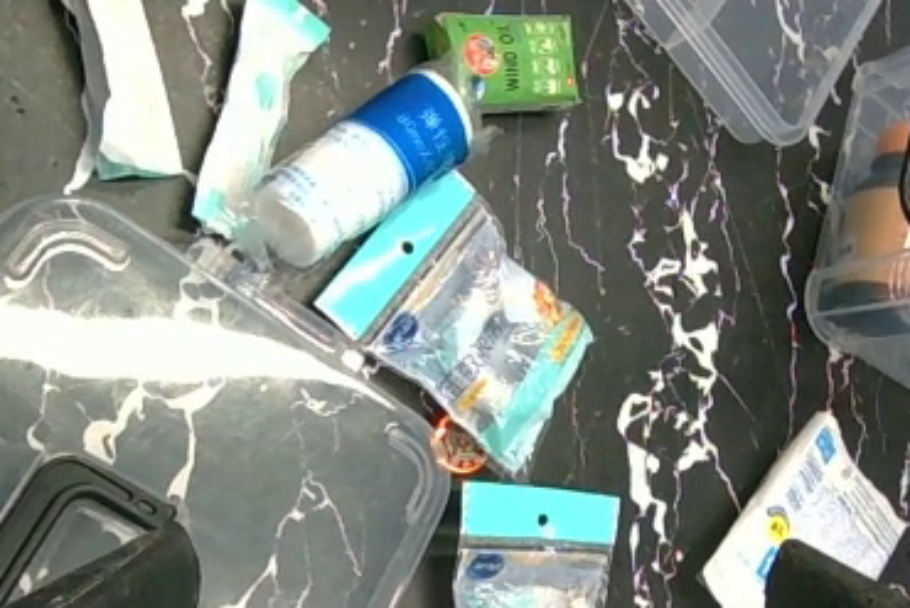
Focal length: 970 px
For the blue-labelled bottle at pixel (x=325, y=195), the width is 3 cm.
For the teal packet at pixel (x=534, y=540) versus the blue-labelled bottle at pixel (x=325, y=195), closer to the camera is the blue-labelled bottle.
